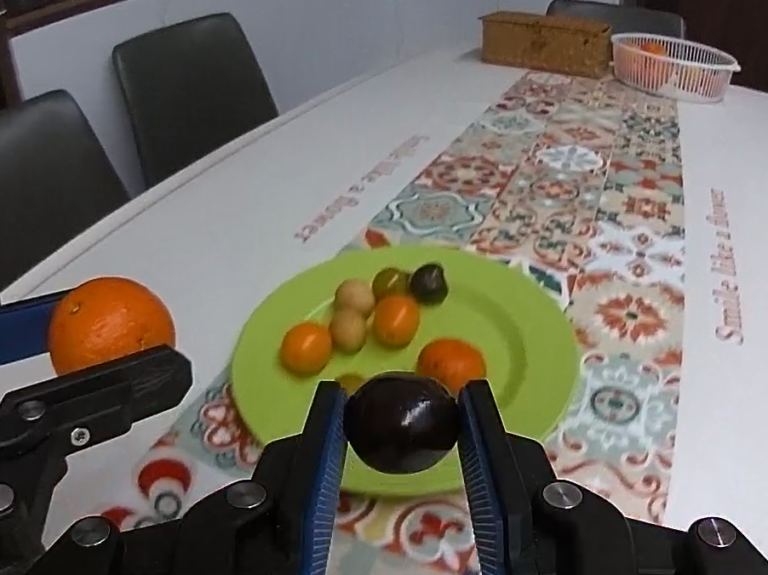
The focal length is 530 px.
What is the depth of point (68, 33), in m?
0.82
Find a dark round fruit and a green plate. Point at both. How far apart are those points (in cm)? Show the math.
Dark round fruit: at (401, 422), depth ~ 10.6 cm
Green plate: at (495, 307), depth ~ 35.9 cm
Offset in the image plane ~ 6.5 cm
Depth offset = 35.9 - 10.6 = 25.3 cm
Distance = sqrt(offset in the image plane**2 + depth offset**2) = sqrt(6.5**2 + 25.3**2) = 26.1 cm
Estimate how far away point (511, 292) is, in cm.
36.4
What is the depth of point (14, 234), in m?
0.69
